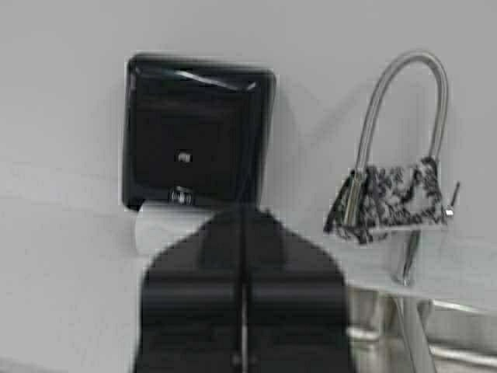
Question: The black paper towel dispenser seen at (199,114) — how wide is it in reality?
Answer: Roughly 29.0 centimetres.

